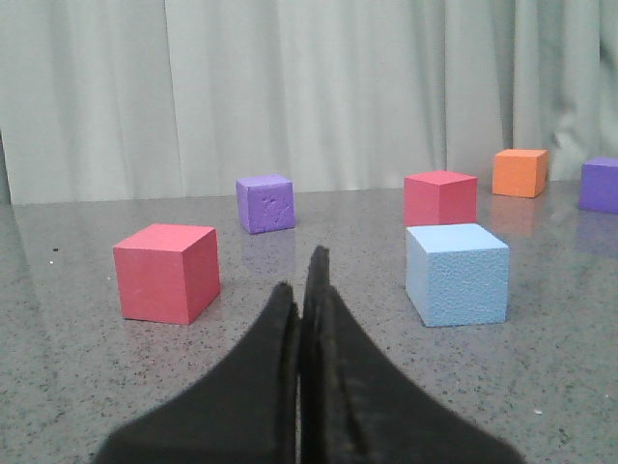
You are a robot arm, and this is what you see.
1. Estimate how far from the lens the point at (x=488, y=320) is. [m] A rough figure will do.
0.35 m
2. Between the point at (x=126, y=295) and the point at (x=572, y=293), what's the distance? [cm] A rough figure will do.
36 cm
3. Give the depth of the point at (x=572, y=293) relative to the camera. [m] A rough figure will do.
0.39 m
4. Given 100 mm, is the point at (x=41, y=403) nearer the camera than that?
no
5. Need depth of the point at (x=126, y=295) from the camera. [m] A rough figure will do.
0.38 m
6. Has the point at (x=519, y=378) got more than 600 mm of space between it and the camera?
no
